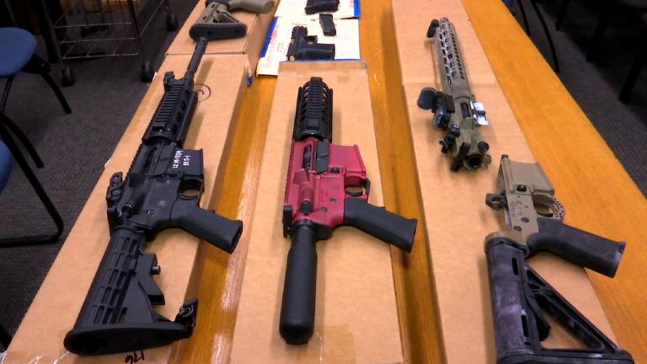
Looking at the spot at (221, 114) and the black rifle stock tube located at (300, 287), the one further back is the spot at (221, 114).
The range from the camera to the black buttstock located at (125, 303) is 40.8 inches.
Taking depth into account, the black rifle stock tube located at (300, 287) and the spot at (221, 114) are 22.9 inches apart.
The camera sees the spot at (517, 306) at a depth of 39.1 inches.
